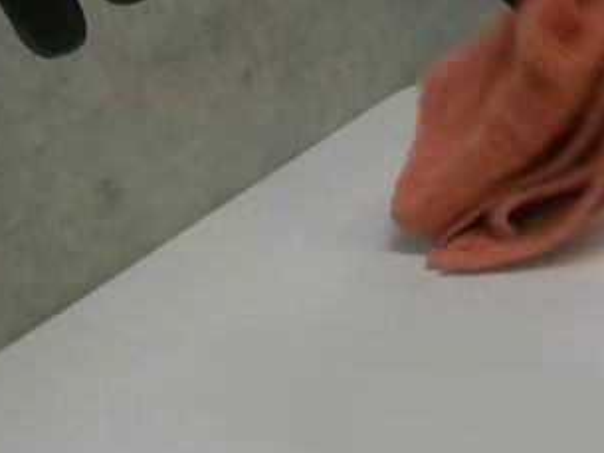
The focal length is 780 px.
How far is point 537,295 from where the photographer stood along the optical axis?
0.422 m

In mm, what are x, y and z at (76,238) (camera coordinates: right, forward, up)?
(-201, 710, -11)

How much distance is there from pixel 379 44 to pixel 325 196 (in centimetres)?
33.6

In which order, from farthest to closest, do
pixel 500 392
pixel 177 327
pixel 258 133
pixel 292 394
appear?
1. pixel 258 133
2. pixel 177 327
3. pixel 292 394
4. pixel 500 392

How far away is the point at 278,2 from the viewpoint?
2.804ft

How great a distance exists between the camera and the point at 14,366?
24.50 inches

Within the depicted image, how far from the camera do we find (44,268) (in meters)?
0.692

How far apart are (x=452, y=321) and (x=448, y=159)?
0.103 metres

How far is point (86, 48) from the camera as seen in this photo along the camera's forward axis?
0.708 meters

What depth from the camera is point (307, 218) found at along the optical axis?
67.2 cm

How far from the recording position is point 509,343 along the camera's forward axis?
39.2 cm

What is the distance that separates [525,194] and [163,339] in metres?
0.271

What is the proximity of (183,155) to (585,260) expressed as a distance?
452 millimetres

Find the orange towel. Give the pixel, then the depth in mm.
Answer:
[541, 131], 432 mm

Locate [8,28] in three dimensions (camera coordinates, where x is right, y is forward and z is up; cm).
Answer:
(-24.4, 66.5, 16.6)

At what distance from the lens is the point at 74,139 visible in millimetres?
706

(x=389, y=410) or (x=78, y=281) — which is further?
(x=78, y=281)

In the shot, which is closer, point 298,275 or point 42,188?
point 298,275
